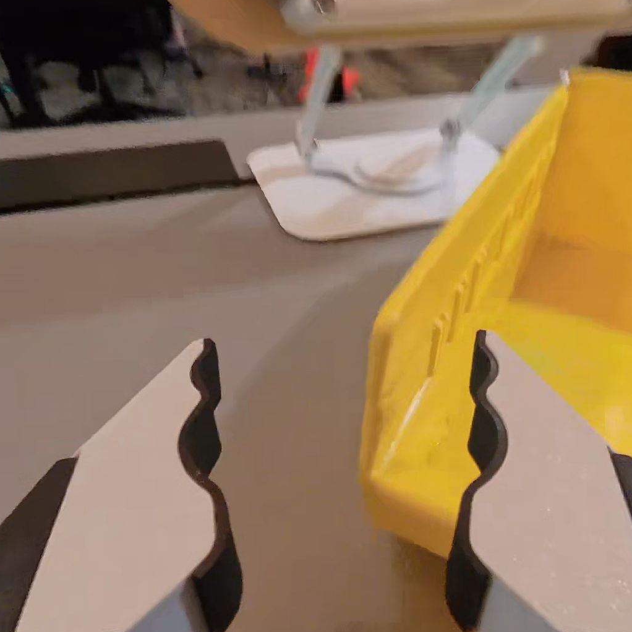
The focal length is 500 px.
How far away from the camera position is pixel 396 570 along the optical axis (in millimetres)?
173

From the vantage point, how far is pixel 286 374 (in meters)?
0.260

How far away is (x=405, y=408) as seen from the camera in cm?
16.8

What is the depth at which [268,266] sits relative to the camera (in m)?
0.343

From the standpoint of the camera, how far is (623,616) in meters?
0.056

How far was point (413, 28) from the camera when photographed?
29.0 centimetres

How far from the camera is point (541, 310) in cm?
29.4

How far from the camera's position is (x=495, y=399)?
3.96 inches

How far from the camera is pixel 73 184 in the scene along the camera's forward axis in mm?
441
